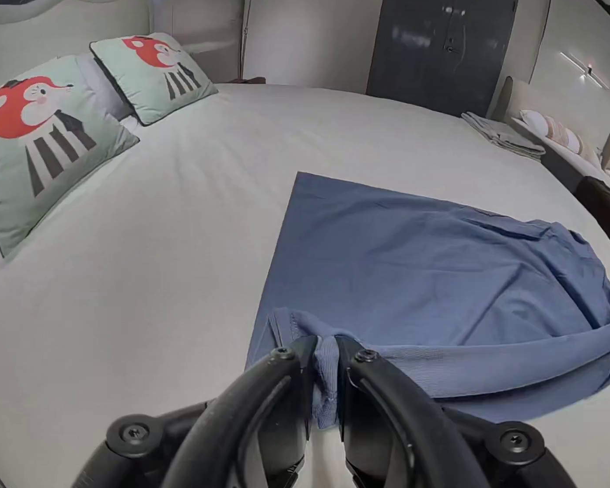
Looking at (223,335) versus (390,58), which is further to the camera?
(390,58)

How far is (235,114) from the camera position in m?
0.639

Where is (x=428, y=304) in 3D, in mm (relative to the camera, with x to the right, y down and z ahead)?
(129, 65, 236)

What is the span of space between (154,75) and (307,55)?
205.1 centimetres

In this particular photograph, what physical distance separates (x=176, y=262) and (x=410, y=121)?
0.818 m

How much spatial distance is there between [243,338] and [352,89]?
8.869 ft

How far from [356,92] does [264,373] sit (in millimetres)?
2777

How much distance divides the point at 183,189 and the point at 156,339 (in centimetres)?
24.4

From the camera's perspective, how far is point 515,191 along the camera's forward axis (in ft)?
1.476

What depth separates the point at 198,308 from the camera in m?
0.227

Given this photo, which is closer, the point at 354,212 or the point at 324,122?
the point at 354,212

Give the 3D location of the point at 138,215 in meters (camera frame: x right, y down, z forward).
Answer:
(-0.248, -0.039, 0.316)

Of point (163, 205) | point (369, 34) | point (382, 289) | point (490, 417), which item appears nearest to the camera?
point (490, 417)

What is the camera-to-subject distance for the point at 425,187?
0.408 metres

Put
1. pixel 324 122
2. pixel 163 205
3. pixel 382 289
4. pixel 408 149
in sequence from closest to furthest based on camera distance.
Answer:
pixel 382 289, pixel 163 205, pixel 408 149, pixel 324 122

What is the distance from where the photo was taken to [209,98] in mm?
798

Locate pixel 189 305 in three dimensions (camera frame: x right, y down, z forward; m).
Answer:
(-0.116, 0.061, 0.228)

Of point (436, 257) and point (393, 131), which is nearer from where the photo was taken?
point (436, 257)

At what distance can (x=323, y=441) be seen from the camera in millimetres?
151

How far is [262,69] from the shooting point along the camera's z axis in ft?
7.115

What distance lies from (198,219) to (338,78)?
254.2 centimetres

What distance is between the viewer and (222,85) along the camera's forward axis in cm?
98.8

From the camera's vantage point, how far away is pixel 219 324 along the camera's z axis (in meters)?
0.217
